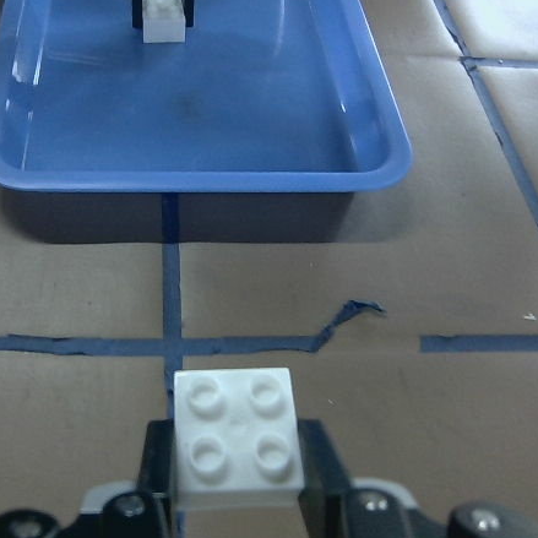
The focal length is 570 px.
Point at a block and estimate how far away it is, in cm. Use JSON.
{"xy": [235, 422], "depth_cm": 14.7}
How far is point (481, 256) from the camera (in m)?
0.343
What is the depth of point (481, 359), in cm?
30.5
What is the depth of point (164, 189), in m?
0.319
